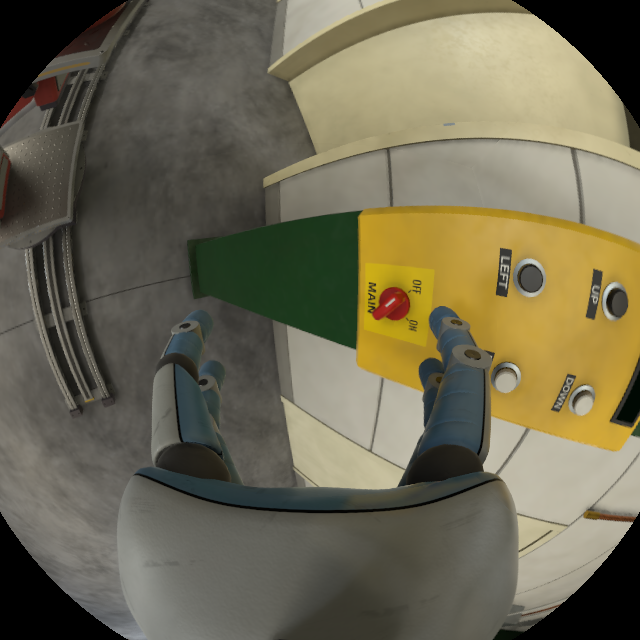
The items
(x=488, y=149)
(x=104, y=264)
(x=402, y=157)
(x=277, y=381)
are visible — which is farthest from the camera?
(x=277, y=381)

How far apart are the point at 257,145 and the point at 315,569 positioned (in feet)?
4.975

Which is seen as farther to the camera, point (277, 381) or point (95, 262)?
point (277, 381)

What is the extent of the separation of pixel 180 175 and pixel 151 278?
0.526 m

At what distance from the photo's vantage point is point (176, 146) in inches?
28.15

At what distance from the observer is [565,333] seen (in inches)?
4.53

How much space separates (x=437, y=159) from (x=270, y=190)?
3.028 ft

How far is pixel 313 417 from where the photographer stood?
137.1 cm

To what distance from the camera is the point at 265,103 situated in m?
0.936

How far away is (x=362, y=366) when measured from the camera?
11.97 inches

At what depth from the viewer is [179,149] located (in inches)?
28.86

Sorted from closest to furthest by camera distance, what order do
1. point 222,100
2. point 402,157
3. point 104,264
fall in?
1. point 402,157
2. point 104,264
3. point 222,100

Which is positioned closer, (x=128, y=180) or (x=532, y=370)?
(x=532, y=370)

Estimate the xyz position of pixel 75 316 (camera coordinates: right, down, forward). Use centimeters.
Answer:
(-105.3, -1.5, 55.3)

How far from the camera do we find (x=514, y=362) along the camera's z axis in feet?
0.522

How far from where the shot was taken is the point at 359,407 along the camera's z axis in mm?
1061

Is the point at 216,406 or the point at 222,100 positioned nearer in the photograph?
the point at 216,406

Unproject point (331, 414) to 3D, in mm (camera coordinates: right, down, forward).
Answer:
(67, 554, 1240)

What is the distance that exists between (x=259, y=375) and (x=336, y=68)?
209.0 cm

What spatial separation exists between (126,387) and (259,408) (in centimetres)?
91.8

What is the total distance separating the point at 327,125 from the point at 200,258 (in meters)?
1.201

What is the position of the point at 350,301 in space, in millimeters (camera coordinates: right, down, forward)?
(52, -32, 380)

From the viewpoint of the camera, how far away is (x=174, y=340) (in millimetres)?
88
